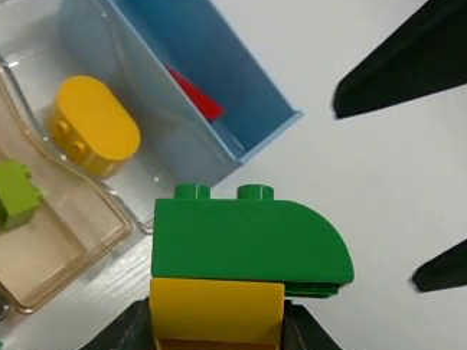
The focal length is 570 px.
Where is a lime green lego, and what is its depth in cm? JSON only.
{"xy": [10, 190], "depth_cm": 32.7}
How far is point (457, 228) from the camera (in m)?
0.573
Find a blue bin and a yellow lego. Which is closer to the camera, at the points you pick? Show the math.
Blue bin: at (121, 39), depth ≈ 36.3 cm
Yellow lego: at (228, 320), depth ≈ 13.4 cm
Comparison: 13.4 < 36.3
Closer to the camera: yellow lego
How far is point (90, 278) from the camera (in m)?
0.369
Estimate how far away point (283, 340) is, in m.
0.132
